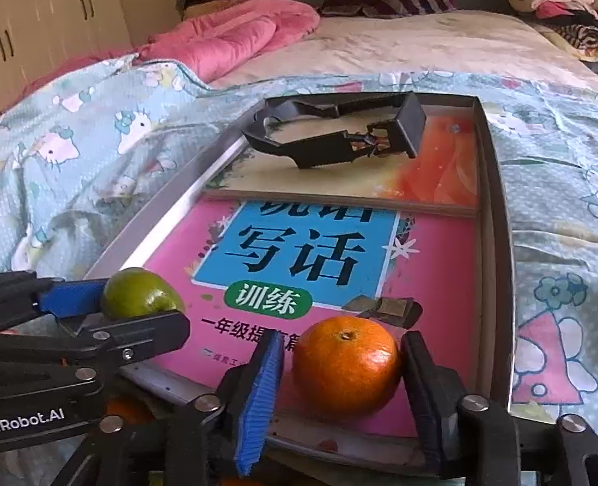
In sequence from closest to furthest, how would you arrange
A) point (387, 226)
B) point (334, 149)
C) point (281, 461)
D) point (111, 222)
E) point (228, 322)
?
point (281, 461) → point (228, 322) → point (387, 226) → point (334, 149) → point (111, 222)

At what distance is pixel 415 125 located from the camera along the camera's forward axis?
9.29 inches

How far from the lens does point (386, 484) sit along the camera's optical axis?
0.295 feet

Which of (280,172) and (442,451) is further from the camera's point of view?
(280,172)

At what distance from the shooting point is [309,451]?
0.090 meters

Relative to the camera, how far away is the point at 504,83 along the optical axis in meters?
0.355

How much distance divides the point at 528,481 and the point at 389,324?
3.70 inches

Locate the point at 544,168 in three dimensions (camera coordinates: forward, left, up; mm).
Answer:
(208, -191, 61)

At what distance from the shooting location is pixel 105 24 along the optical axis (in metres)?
1.980

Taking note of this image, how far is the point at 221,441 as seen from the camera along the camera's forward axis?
6.8cm

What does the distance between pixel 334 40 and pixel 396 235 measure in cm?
83.3

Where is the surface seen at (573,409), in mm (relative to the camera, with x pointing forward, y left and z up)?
(96, -116, -73)

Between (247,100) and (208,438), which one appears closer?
(208,438)

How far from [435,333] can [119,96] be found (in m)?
0.561

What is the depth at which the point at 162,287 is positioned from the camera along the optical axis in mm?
151

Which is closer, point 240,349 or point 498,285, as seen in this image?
point 498,285

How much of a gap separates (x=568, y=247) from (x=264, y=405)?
17.6 cm

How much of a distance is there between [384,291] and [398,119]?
0.390ft

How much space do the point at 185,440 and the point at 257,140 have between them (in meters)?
0.229

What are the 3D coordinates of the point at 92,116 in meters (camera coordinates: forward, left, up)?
(0.419, 0.322, 0.191)

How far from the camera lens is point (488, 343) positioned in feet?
0.394

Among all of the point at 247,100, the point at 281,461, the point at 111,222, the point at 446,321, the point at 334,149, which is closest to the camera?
the point at 281,461

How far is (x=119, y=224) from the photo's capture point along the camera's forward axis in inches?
10.24
